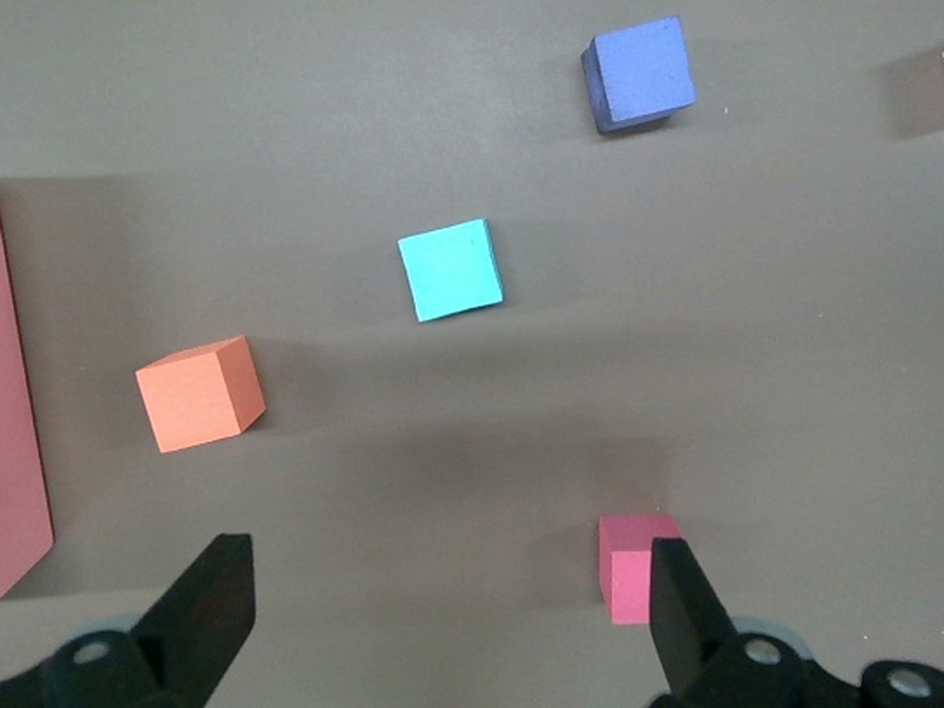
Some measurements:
[request] From the camera's view, does the gripper sit left or right of the free blue block at (637, 65)?
[reply] left
[request] Answer up or down. In the frame, which way is the pink cube at (624, 534) from the free blue block at (637, 65)?
[reply] down
[request] For the orange cube at (200, 394), the stationary target, which direction must the pink cube at (624, 534) be moved horizontally in the image?
[reply] left
[request] Compared with the free blue block at (637, 65), is the orange cube at (200, 394) down or up in the picture?
[reply] down
